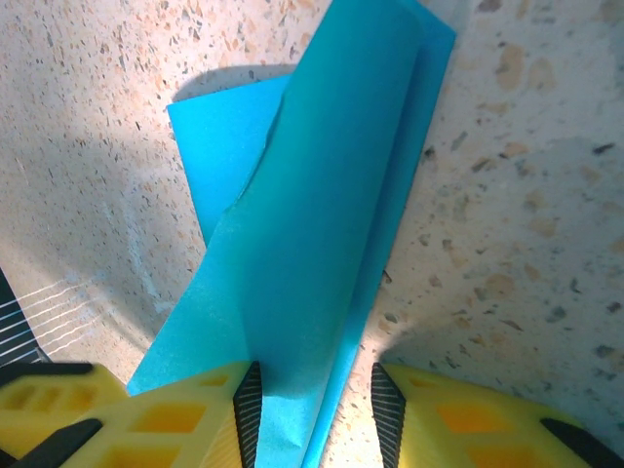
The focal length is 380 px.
### How much do I need to move up or down, in my own frame, to center the gripper on the teal paper at [291, 268]? (Unit: mm) Answer in a sentence.
The TCP, moving up or down in the tool frame to center on the teal paper at [291, 268], needs to go 35mm up.

### From the jaws, how far left or right is the teal paper at [291, 268]? (Unit: mm) Answer in a sentence.
The left-right offset of the teal paper at [291, 268] with respect to the end effector is 6mm left.

